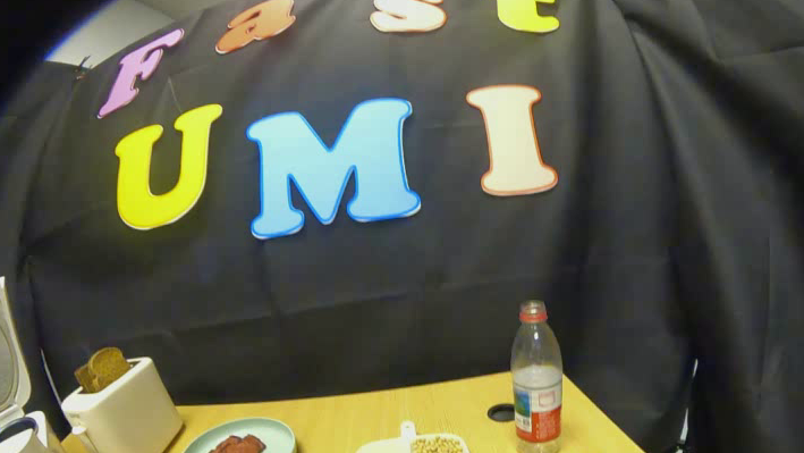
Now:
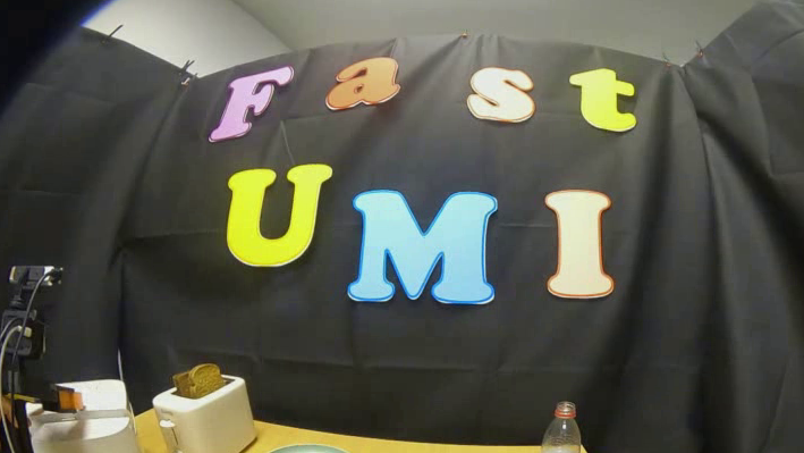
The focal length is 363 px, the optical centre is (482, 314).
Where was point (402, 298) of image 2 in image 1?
[314, 224]
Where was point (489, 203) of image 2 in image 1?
[402, 108]
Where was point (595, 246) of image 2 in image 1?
[530, 138]
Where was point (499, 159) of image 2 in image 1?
[410, 67]
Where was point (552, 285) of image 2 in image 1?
[487, 183]
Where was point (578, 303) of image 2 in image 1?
[520, 200]
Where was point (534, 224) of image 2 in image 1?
[457, 123]
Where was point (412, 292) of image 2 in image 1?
[324, 215]
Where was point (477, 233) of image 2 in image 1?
[392, 139]
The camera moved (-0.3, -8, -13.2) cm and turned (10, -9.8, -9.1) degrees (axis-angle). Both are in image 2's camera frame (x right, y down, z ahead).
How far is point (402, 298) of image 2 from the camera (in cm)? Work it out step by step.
Match in image 1: (314, 224)
Lens distortion: too large to triangulate
Depth: about 88.8 cm
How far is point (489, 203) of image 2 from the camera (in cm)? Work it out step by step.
Match in image 1: (402, 108)
Lens distortion: too large to triangulate
Depth: about 89.6 cm
